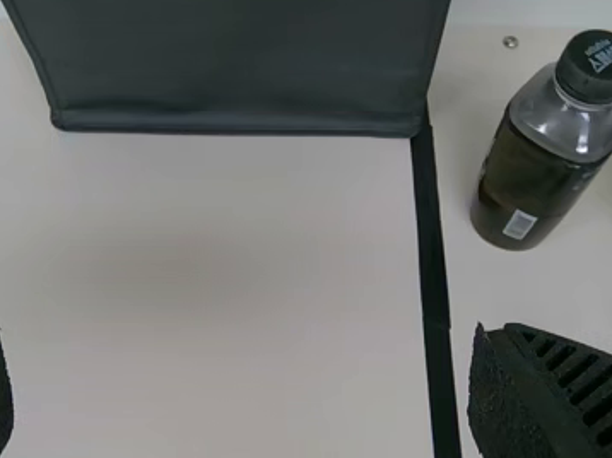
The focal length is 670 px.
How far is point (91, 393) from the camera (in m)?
0.453
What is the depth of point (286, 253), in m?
0.503
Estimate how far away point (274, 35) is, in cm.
46.6
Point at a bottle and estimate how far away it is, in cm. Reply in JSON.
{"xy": [566, 122], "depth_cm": 39.4}
